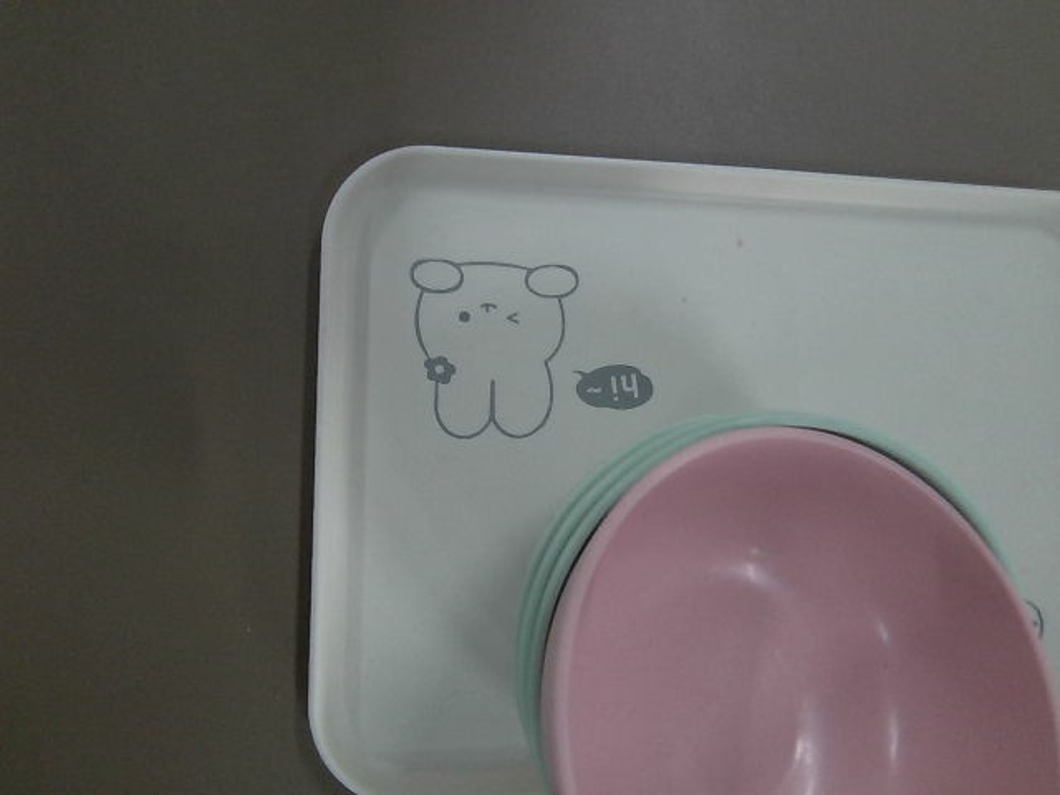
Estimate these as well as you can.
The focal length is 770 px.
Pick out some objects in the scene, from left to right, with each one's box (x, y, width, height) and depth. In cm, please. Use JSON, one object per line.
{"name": "white tray", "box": [310, 147, 750, 648], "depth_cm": 27.2}
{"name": "mint green bowl", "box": [517, 412, 492, 352], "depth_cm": 24.9}
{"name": "pink bowl", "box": [542, 427, 518, 368], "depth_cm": 24.6}

